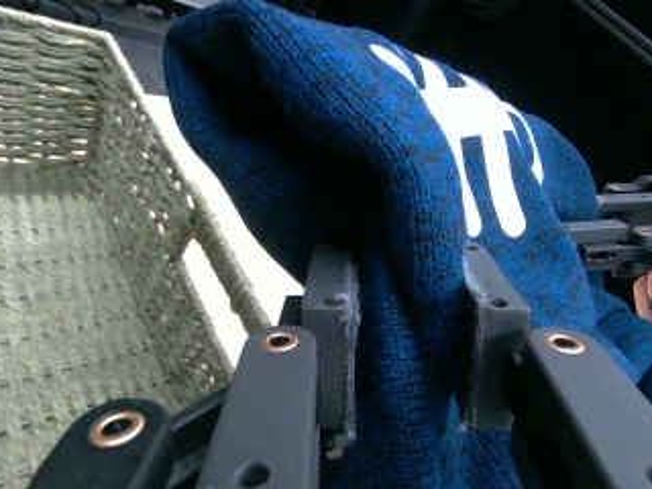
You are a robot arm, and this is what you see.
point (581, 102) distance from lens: 1.298 m
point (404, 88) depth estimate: 0.089 m
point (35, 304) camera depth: 0.275 m
